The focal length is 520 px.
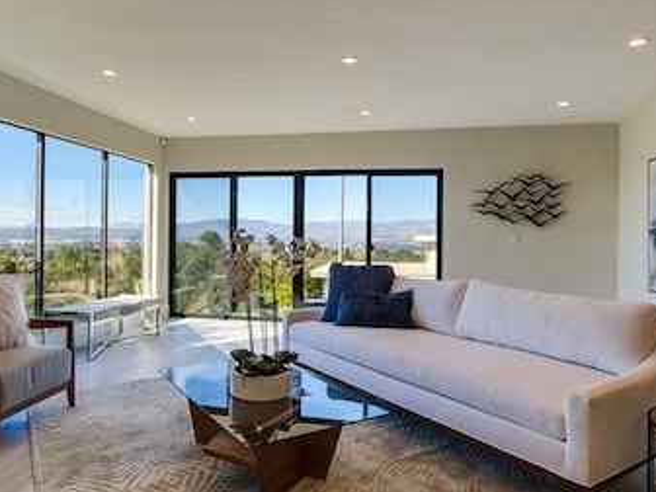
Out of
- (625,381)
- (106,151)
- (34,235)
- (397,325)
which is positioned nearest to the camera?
(625,381)

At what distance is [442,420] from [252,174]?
4.98 m

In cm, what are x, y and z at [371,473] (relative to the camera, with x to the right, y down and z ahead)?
(22, 115, 263)

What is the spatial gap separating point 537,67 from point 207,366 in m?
3.40

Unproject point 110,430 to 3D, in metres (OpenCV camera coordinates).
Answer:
(-1.33, 1.12, 3.10)

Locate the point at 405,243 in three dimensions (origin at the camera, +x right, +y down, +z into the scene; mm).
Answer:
(988, -35, 6806)

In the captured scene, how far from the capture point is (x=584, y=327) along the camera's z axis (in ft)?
9.41

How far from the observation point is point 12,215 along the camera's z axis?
4.59m

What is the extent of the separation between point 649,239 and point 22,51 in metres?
5.87

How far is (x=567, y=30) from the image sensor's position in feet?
11.3

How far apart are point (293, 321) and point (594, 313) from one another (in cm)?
246

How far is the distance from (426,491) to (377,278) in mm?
2191

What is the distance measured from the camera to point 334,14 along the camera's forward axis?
10.5ft

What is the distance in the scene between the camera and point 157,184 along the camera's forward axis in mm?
7091

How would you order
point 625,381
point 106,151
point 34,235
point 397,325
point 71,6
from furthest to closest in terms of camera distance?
point 106,151
point 34,235
point 397,325
point 71,6
point 625,381

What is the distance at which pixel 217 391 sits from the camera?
9.49 feet

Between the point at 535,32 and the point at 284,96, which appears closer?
the point at 535,32

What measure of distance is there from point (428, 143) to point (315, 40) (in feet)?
11.0

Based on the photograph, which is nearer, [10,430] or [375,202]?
[10,430]

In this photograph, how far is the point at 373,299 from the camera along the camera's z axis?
4.17 metres

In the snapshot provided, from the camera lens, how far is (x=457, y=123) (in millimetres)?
6295

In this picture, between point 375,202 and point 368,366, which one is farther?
point 375,202

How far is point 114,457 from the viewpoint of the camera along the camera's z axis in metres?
2.72
